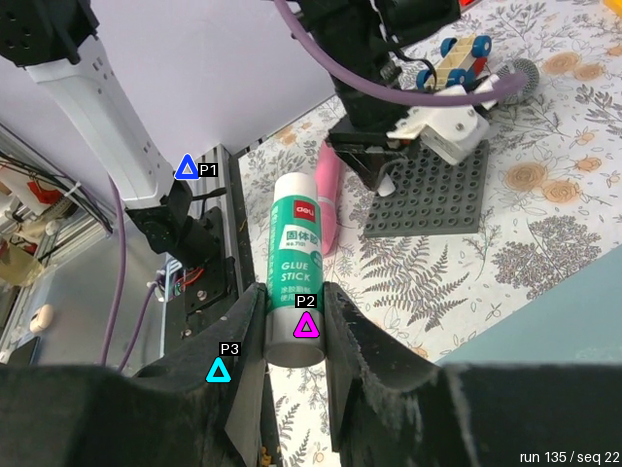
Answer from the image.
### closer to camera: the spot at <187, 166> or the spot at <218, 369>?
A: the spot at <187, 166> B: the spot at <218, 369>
B

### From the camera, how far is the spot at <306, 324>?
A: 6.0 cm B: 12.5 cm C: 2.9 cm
B

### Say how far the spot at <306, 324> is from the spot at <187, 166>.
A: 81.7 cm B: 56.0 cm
A

